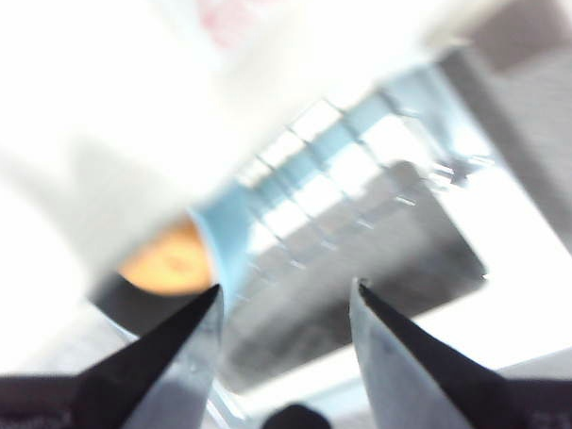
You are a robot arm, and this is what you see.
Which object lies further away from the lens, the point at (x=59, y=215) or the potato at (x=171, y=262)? potato at (x=171, y=262)
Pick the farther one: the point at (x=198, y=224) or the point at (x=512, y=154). point at (x=512, y=154)
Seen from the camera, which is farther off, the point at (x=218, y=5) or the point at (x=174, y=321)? point at (x=174, y=321)
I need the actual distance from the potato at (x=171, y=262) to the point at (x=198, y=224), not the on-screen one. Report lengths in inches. 1.4
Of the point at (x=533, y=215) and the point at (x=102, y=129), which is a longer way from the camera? point at (x=533, y=215)
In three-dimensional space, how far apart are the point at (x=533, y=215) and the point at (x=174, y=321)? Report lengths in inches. 8.7
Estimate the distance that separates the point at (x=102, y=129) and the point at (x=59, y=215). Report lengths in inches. 1.0
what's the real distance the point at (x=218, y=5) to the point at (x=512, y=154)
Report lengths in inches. 8.7
